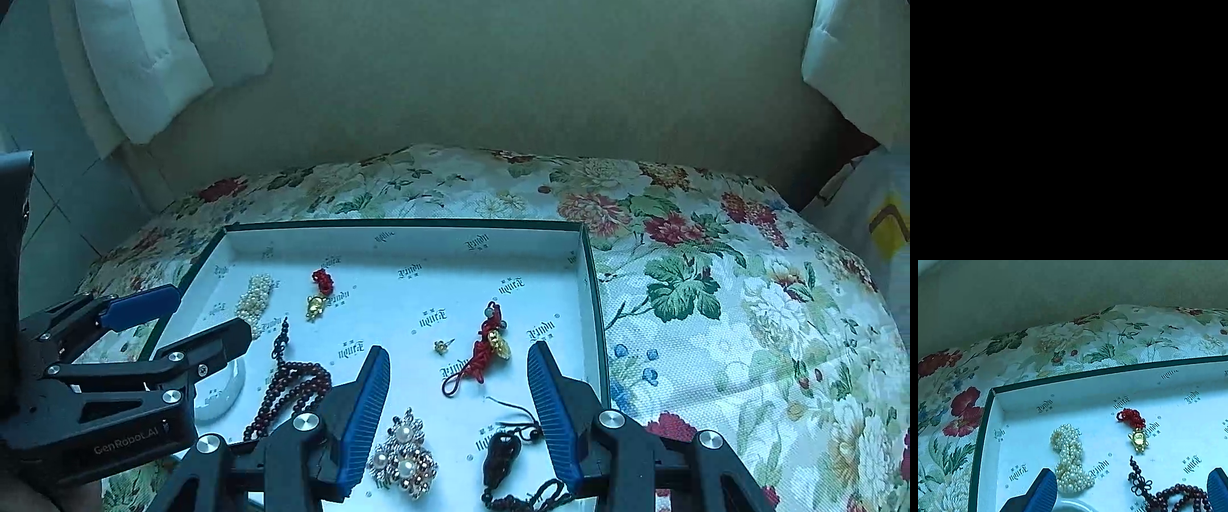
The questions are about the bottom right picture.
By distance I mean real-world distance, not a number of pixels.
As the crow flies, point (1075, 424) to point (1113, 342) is 5.3 inches.
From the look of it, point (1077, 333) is 14.0 inches from the camera.
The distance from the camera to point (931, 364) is 16.1 inches.
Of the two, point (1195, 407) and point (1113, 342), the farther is point (1113, 342).
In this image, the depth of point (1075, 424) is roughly 9.3 inches.
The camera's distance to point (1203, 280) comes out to 16.1 inches.
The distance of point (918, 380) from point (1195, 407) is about 16.9 inches.
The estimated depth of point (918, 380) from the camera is 15.2 inches.
